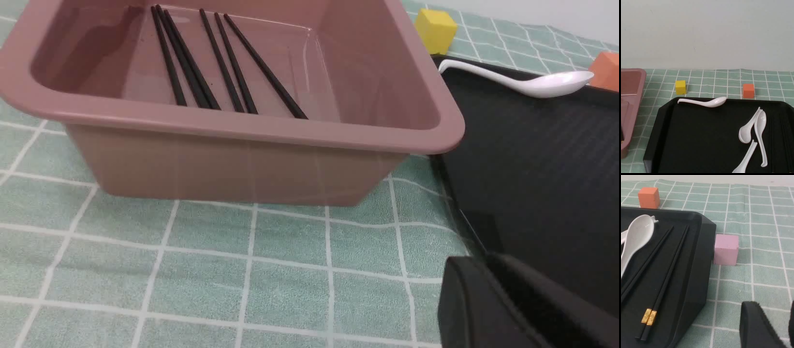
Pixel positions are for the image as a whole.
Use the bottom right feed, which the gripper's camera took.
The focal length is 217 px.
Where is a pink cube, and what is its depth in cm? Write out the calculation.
Position in the image: (725, 249)
Edges: (725, 265), (727, 234)
Size in the image = √((727 − 725)² + (265 − 234)²) = 31 px
True size ≈ 4.8 cm
Distance from the camera = focal length × true size / size in the image = 217 × 4.8 / 31 = 33.6 cm
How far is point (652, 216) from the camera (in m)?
0.416
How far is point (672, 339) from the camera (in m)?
0.229
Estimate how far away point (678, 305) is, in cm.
27.9
